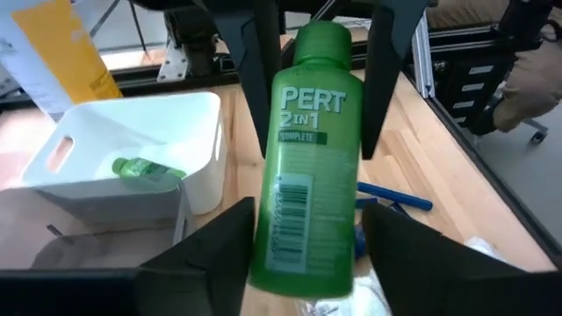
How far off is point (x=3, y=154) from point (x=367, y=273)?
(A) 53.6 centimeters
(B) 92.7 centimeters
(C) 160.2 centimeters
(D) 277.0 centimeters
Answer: (A)
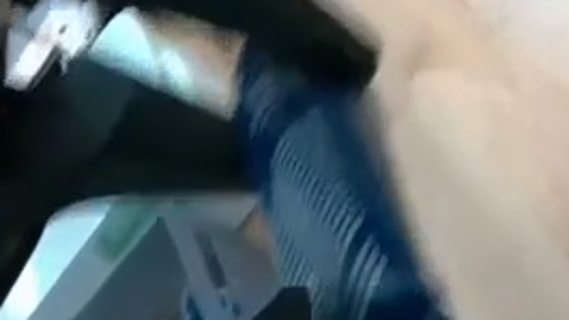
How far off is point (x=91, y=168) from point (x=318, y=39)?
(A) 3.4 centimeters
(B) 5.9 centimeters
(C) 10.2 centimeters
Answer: (B)
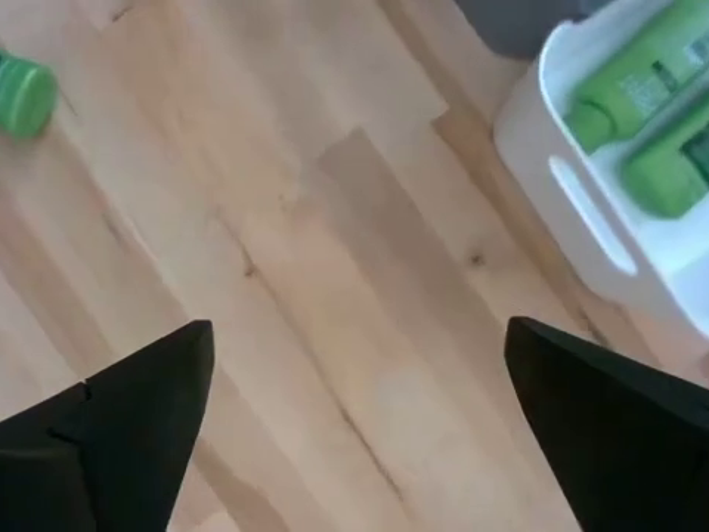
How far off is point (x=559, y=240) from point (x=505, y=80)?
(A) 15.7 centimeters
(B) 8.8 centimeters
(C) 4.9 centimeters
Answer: (B)
